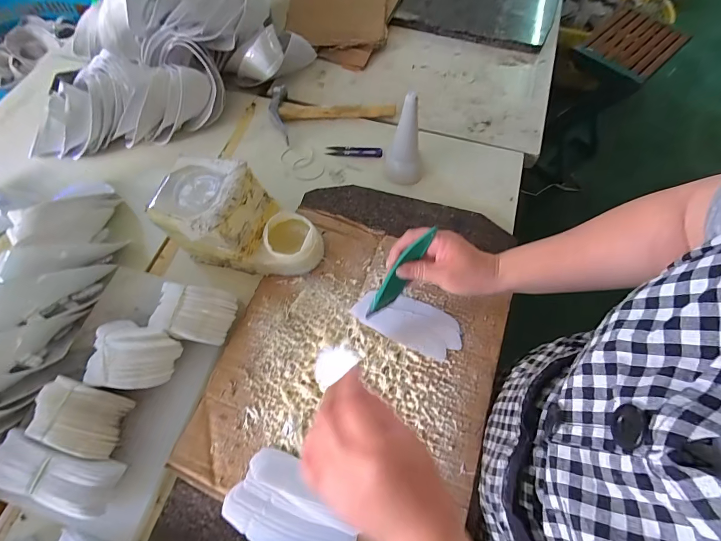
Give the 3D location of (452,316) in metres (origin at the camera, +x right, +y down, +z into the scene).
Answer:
(0.125, 0.062, 0.476)

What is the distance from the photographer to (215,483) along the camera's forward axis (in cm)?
40.2

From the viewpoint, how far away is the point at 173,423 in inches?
16.97

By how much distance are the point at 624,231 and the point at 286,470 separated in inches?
17.30

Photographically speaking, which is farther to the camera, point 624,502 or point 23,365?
point 23,365

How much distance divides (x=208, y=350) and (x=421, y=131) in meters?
0.524

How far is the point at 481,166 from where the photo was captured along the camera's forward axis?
0.619 meters

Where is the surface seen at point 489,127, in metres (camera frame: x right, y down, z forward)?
(0.246, -0.273, 0.664)

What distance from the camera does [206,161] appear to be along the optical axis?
464 mm

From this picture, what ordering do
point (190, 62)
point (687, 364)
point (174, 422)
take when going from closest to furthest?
point (687, 364) < point (174, 422) < point (190, 62)

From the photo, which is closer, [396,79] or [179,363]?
[179,363]

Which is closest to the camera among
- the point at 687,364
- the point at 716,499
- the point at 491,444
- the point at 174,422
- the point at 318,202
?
the point at 716,499

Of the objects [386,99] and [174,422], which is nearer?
[174,422]

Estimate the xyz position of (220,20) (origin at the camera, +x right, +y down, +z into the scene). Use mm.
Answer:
(-251, -448, 627)

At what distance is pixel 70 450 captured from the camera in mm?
379

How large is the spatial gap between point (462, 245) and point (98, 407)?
457mm

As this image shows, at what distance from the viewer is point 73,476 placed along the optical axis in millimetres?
374

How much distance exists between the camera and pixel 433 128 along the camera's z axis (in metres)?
0.660

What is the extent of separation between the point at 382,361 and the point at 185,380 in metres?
0.254

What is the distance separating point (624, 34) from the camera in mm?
1182

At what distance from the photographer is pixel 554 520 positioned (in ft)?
0.742

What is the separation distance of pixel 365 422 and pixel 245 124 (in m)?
0.614

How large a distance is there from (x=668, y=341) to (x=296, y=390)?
368mm
